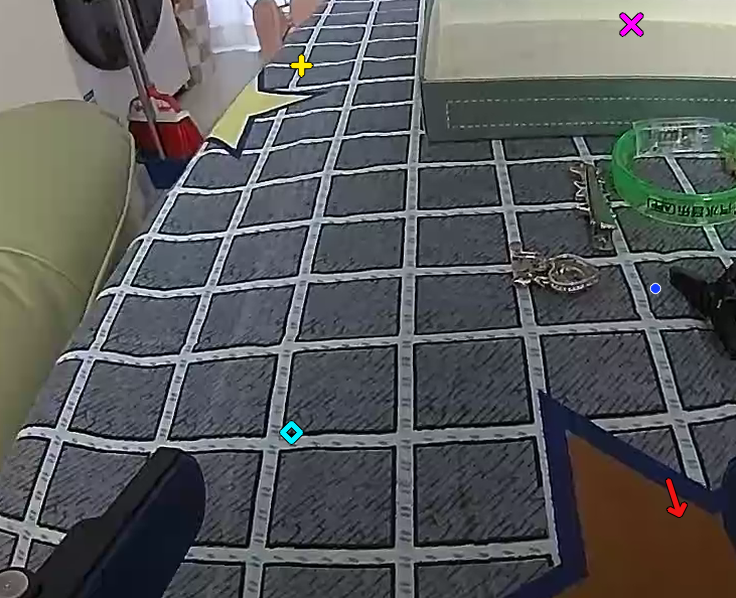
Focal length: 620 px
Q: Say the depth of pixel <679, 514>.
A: 15.0 cm
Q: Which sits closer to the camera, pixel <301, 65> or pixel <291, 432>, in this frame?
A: pixel <291, 432>
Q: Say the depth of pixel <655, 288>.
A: 21.4 cm
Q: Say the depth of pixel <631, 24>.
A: 41.9 cm
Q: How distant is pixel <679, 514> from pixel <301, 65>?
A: 38.6 cm
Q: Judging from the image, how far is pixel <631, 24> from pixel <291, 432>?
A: 40.9 cm
